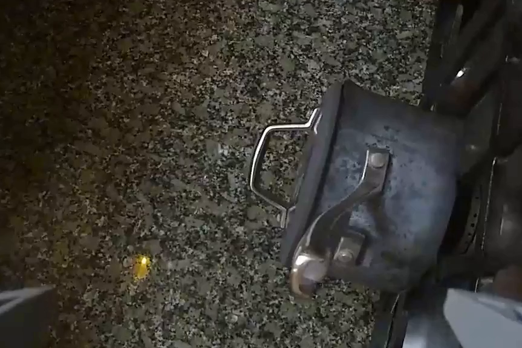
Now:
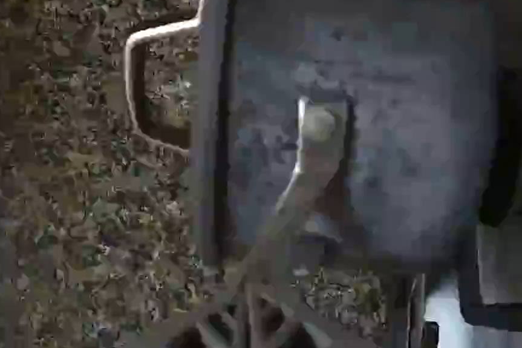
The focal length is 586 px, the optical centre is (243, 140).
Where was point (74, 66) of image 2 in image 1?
[187, 123]
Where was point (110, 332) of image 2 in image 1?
[182, 306]
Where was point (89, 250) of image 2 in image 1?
[177, 248]
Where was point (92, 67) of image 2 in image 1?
[199, 125]
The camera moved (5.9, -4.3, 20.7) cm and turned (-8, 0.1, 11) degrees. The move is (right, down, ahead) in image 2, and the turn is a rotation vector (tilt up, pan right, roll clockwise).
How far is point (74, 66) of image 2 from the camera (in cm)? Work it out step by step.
Match in image 1: (187, 123)
Lens distortion: small
Without the rotation = (187, 123) rotated by (8, -0.1, -11) degrees = (175, 52)
Parallax in x = 175 - 74 = 101 px
Pixels from centre = 175 - 243 = -68 px
Depth = (focal length * move right - pixels from centre * move ahead) / parallax = (586 * 5.9 - (-68) * 20.7) / 101 = (3457.4 - (-1407.6)) / 101 = 4865 / 101 = 48.2 cm
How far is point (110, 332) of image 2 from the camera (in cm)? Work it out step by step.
Match in image 1: (182, 306)
Lens distortion: small
Without the rotation = (182, 306) rotated by (8, -0.1, -11) degrees = (207, 229)
Parallax in y = 229 - 332 = -103 px
Pixels from centre = 229 - 140 = 89 px
Depth = (focal length * move down - pixels from centre * move ahead) / parallax = (586 * (-4.3) - 89 * 20.7) / (-103) = (-2519.8 - 1842.3) / (-103) = -4362.1 / (-103) = 42.4 cm
